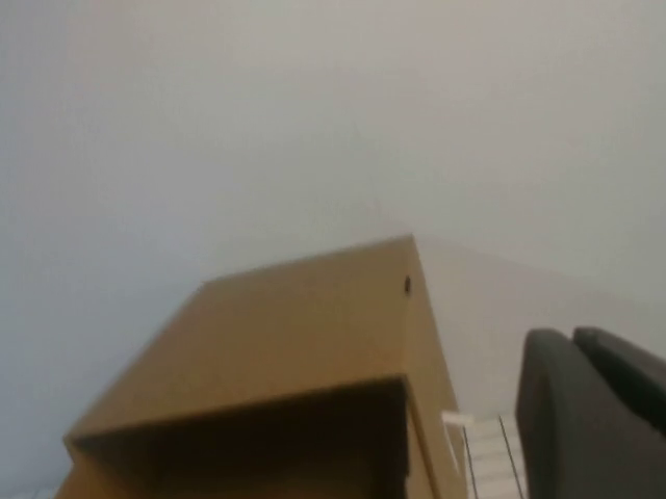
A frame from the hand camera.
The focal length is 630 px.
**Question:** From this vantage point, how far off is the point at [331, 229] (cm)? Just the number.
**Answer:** 71.3

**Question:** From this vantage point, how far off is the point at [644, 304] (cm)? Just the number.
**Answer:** 71.5

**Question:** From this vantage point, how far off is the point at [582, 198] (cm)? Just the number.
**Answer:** 67.0

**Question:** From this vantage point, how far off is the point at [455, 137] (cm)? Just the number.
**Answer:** 65.7

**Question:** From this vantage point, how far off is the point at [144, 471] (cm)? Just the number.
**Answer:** 54.4

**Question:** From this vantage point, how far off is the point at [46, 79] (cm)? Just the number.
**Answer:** 67.7

